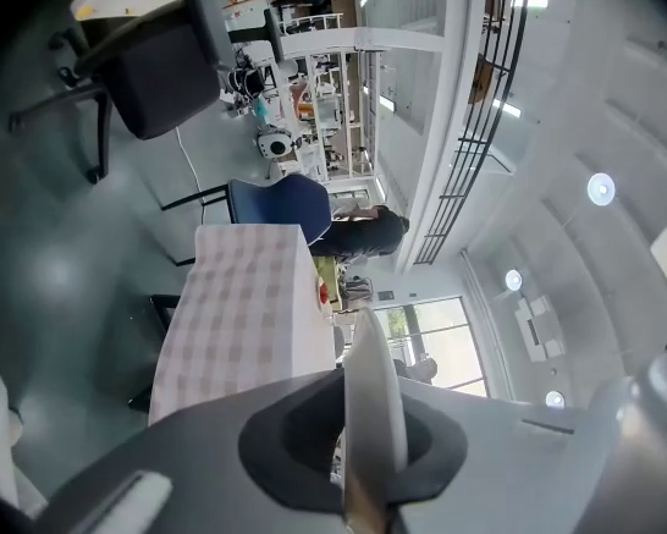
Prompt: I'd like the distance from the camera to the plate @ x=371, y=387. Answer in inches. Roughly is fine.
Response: 3 inches

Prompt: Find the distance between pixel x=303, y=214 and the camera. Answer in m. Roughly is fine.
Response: 1.07 meters

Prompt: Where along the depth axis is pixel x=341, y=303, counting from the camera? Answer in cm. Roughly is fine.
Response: 249 centimeters

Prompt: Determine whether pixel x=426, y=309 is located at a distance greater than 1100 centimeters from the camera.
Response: no

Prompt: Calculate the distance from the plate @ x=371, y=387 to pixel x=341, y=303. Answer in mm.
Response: 2459 millimeters

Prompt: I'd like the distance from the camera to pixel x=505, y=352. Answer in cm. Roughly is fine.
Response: 317 centimeters

